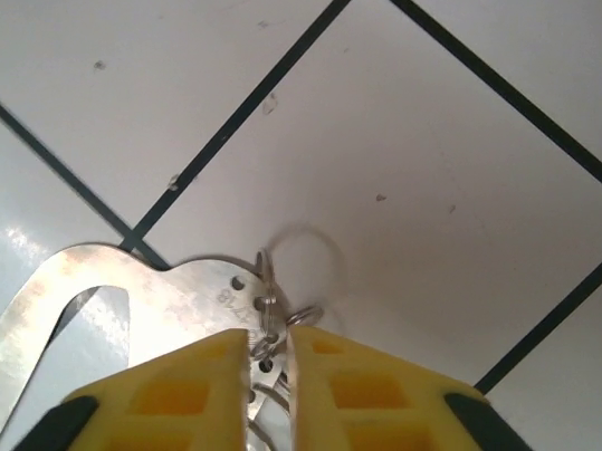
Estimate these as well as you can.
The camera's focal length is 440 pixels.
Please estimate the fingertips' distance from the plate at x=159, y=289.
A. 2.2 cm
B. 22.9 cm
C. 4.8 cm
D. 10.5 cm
C.
